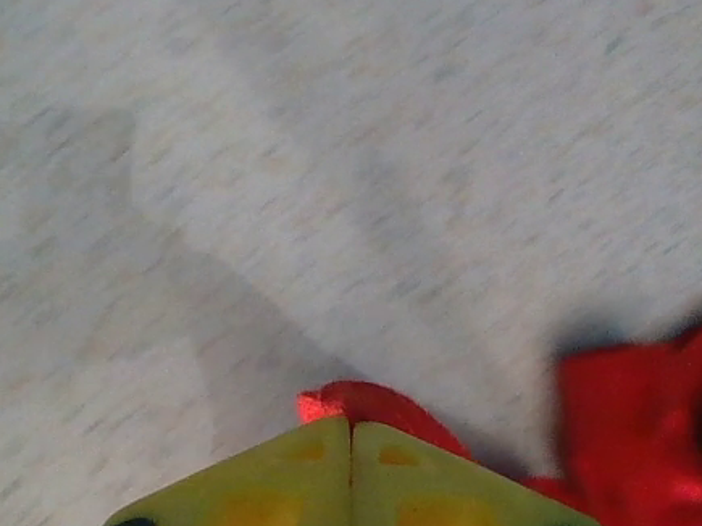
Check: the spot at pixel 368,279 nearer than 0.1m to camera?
no

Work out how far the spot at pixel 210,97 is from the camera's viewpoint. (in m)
0.163m

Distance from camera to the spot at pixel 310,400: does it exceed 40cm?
no

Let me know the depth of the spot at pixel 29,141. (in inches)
5.8in

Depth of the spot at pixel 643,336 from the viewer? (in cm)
24.1cm

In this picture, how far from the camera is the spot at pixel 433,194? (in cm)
19.4cm

